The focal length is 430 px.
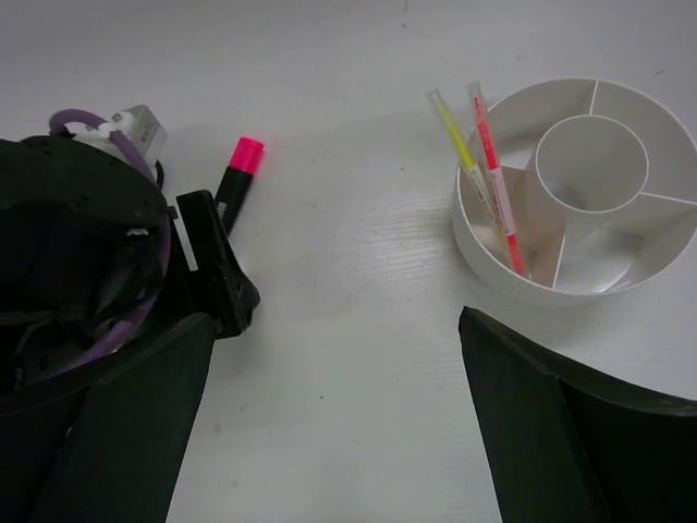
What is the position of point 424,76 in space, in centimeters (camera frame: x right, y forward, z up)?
(7.0, 40.9, 17.9)

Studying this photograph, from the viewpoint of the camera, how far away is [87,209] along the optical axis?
15.0 centimetres

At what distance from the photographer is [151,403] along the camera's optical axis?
103mm

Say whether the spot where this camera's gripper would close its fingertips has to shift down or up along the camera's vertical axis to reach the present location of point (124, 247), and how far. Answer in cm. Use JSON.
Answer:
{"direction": "up", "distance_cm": 2.6}

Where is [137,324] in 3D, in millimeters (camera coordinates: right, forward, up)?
(-111, 222, -31)

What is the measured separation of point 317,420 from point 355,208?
0.606 feet

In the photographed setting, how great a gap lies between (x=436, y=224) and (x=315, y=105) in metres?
0.169

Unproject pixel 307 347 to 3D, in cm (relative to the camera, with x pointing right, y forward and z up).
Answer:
(-3.7, 36.9, -7.1)

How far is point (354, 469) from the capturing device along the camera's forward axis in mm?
341

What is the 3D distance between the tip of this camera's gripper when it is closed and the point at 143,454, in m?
0.071

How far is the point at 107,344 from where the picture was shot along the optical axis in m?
0.202

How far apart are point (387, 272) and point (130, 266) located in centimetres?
23.0

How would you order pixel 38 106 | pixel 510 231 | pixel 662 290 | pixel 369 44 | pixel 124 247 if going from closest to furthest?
pixel 124 247 → pixel 510 231 → pixel 662 290 → pixel 369 44 → pixel 38 106

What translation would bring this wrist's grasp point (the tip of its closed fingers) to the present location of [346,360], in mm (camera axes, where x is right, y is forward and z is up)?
(2, 212, -61)

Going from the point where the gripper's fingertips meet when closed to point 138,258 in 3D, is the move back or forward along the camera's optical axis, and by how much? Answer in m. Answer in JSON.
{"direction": "forward", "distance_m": 0.031}

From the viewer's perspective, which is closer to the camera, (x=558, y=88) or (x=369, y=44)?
(x=558, y=88)

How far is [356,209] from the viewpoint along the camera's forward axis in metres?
0.390

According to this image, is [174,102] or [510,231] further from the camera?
[174,102]

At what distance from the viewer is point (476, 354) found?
13.0cm

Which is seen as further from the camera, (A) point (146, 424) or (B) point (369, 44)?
(B) point (369, 44)

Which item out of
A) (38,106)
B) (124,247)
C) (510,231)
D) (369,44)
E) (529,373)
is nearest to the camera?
(529,373)

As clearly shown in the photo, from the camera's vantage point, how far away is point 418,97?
40.5cm

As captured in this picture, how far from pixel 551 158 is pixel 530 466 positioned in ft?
0.810

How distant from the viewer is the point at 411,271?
36.9cm

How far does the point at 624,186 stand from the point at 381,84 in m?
0.242

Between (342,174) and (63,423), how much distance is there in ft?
1.138

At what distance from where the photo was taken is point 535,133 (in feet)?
1.099
